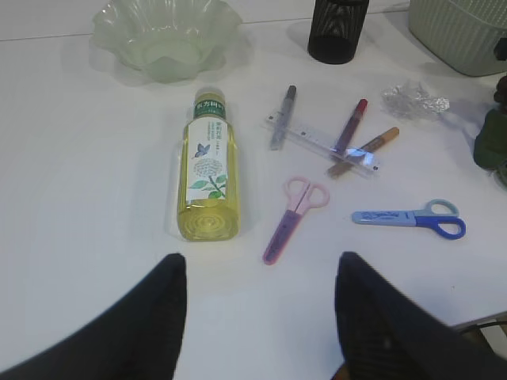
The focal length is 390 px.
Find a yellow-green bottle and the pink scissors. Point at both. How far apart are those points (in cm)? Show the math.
Yellow-green bottle: at (208, 197), depth ≈ 36.8 cm
Pink scissors: at (299, 202), depth ≈ 44.6 cm
Offset across the image ≈ 9.6 cm
Depth offset = 44.6 − 36.8 = 7.8 cm
Straight-line distance = √(offset across the image² + depth offset²) = √(9.6² + 7.8²) = 12.4 cm
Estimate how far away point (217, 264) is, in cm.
39.2
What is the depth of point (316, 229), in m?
0.424
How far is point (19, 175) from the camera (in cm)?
45.7
